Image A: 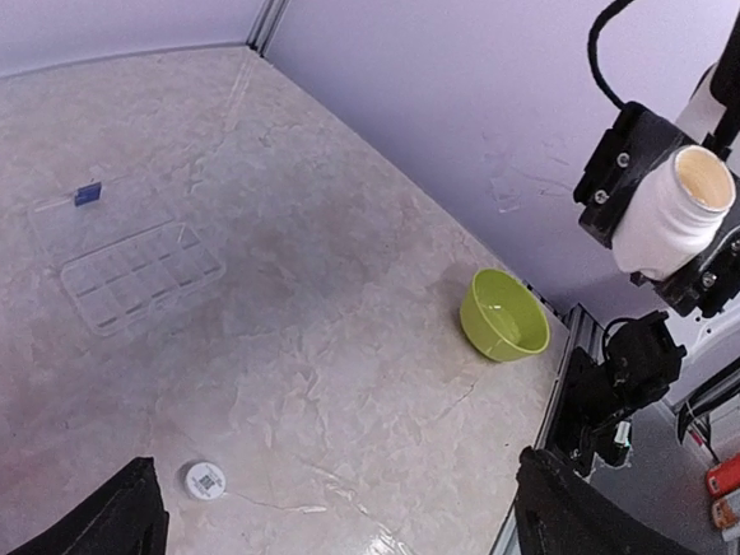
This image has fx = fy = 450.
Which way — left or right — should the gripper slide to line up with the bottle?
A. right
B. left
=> A
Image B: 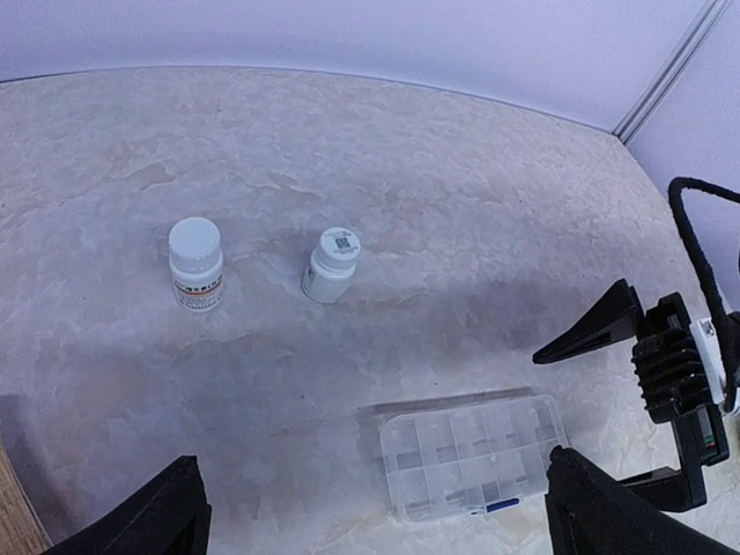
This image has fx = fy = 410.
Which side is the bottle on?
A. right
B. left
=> B
